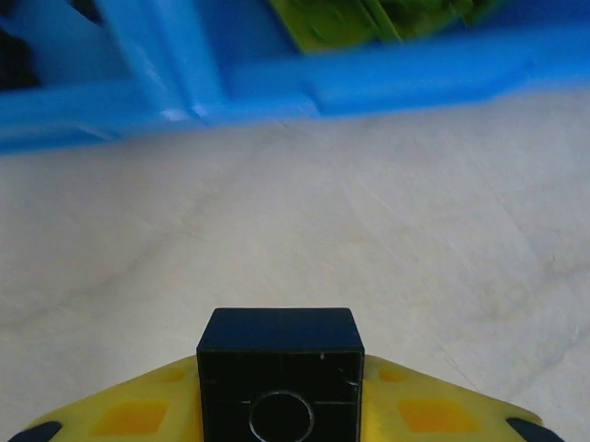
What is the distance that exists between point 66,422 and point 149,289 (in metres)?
0.142

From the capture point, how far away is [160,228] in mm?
196

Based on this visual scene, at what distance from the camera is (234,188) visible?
194mm

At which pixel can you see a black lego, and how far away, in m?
[280,384], 0.077 m

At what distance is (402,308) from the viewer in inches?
7.61

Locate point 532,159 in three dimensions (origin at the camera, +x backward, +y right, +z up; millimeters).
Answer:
(-188, 109, 28)

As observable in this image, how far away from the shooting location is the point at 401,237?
192 millimetres

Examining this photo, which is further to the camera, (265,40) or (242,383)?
(265,40)

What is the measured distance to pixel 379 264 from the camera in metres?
0.193

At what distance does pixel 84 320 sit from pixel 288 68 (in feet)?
0.528

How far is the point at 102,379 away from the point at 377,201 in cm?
16.6

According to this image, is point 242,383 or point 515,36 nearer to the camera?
point 242,383

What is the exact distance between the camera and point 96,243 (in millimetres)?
198

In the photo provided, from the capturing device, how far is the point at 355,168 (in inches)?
7.53

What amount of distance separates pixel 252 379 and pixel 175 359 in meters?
0.139

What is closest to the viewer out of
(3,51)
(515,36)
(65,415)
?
(65,415)

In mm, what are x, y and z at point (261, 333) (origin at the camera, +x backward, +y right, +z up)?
(-82, -7, -23)

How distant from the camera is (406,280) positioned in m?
0.193
